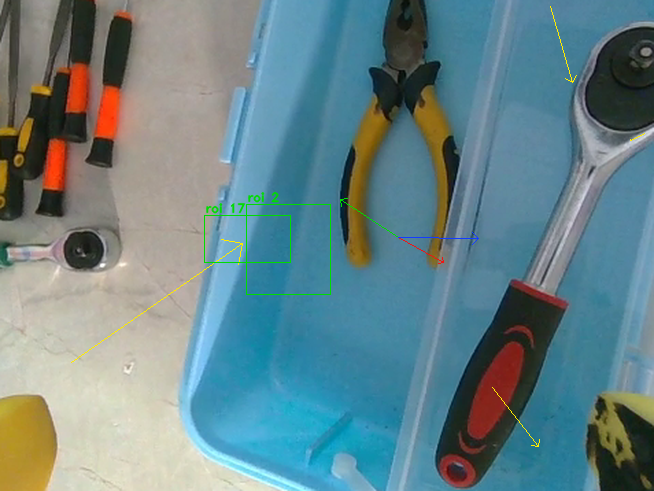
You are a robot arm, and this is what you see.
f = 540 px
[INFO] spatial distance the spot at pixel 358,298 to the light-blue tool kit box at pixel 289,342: 4.4 centimetres
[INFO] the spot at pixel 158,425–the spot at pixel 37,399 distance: 23.8 centimetres
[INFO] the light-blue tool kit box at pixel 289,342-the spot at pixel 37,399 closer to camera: the spot at pixel 37,399
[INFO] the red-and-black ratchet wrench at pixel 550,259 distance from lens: 16.4 centimetres
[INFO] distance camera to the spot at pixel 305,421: 25.9 centimetres
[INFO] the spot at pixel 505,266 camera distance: 24.6 centimetres
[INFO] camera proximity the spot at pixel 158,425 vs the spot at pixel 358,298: the spot at pixel 358,298
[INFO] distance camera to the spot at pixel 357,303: 26.8 centimetres
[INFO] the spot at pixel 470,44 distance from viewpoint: 25.3 centimetres
